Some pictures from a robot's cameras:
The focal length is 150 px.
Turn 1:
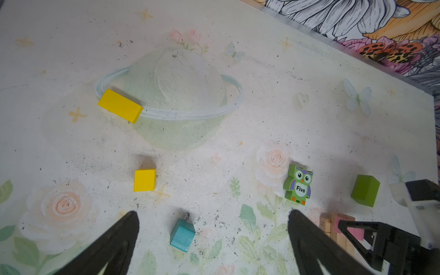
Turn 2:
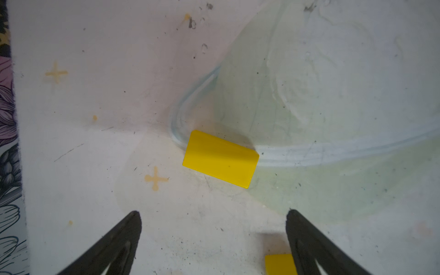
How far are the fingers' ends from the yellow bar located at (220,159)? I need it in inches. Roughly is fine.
2 inches
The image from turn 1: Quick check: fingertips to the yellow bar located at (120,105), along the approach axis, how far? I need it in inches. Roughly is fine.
8 inches
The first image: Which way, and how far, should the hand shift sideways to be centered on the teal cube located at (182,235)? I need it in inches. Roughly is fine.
left 2 inches
